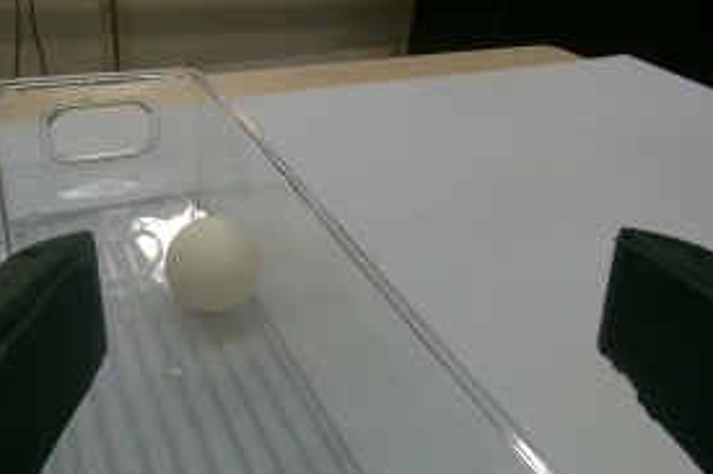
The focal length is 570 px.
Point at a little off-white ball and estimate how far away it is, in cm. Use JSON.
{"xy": [213, 262], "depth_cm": 24.0}
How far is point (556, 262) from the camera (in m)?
0.309
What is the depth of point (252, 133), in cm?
23.4
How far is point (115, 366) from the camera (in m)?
0.223
